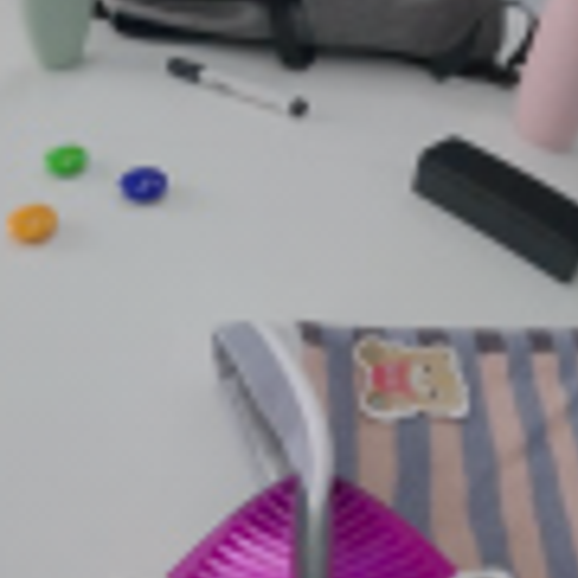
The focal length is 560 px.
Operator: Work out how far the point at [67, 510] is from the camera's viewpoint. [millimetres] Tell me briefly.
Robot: About 191 mm from the camera.
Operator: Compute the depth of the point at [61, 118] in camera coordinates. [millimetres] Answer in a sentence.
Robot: It's 408 mm away.
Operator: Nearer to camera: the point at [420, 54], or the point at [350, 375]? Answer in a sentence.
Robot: The point at [350, 375] is nearer.
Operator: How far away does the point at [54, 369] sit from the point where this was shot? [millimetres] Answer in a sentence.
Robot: It's roughly 238 mm from the lens.
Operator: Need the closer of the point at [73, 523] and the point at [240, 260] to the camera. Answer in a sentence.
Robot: It's the point at [73, 523].
